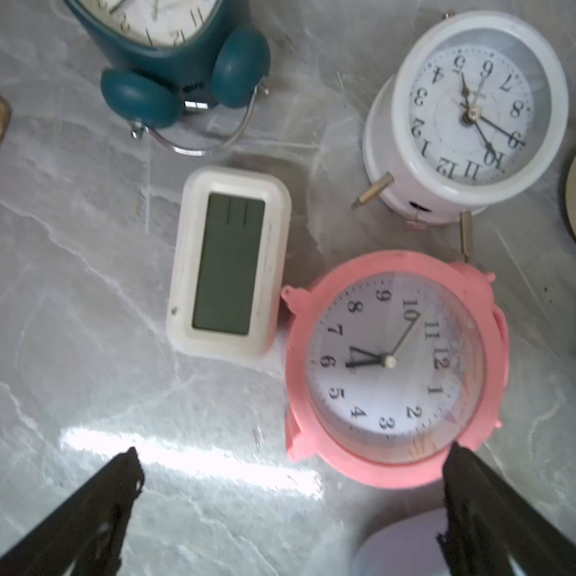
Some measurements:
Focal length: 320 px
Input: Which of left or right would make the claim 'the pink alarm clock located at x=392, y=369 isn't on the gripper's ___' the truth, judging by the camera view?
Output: left
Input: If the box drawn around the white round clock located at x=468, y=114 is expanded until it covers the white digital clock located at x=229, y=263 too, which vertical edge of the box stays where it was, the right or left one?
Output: right
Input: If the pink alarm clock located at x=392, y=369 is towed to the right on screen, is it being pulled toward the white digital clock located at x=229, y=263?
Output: no
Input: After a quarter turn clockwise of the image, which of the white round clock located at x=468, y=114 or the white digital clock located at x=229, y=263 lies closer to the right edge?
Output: the white round clock
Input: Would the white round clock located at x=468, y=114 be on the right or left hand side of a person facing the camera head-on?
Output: left
